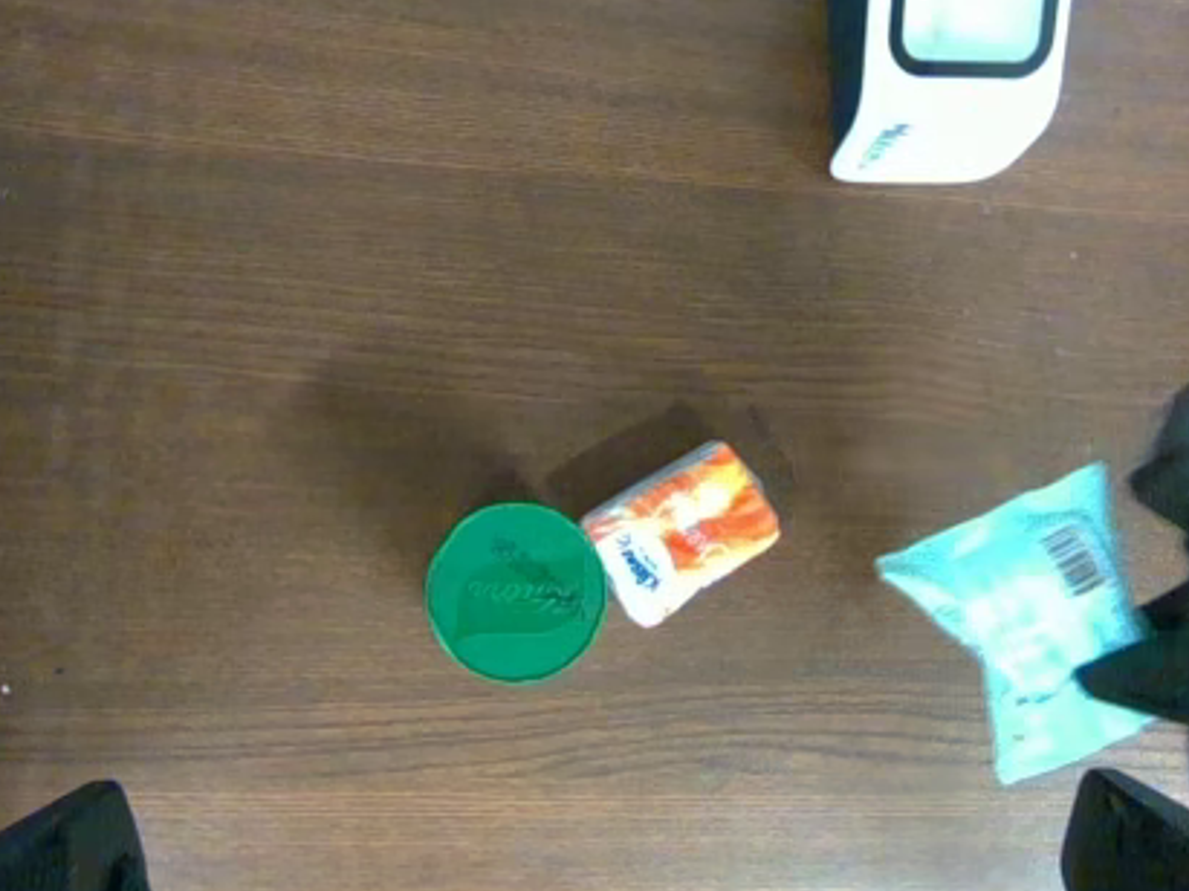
Can you estimate how wide the green container actually is, in mm?
It's about 63 millimeters across.
Distance between the green container at x=513, y=571 and the green packet at x=1016, y=580 please
Use mm.
Best guess: 181 millimeters.
